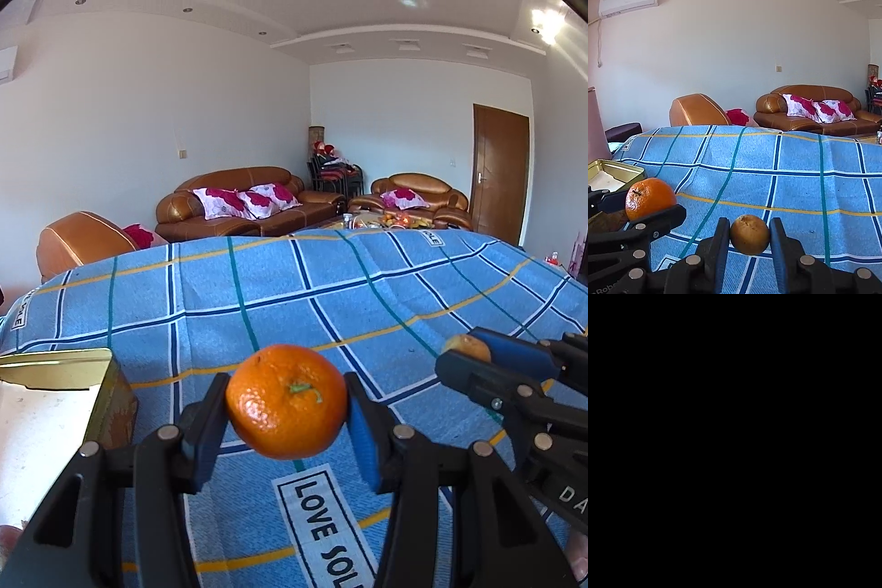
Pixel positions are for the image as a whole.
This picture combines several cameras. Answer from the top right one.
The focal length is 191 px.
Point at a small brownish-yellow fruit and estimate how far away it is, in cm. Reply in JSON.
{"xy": [749, 234], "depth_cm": 10.6}
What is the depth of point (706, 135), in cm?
39.3
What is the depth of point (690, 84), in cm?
219.2
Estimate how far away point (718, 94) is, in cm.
239.1
